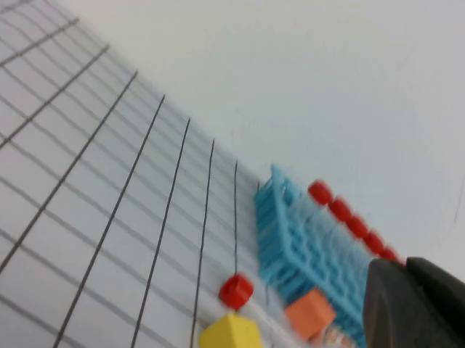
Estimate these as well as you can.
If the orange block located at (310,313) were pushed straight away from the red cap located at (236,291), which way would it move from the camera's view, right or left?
Right
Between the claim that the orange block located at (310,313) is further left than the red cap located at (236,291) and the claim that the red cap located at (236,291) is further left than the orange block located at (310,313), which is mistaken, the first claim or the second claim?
The first claim
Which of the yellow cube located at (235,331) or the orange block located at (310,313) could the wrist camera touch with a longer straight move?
The orange block
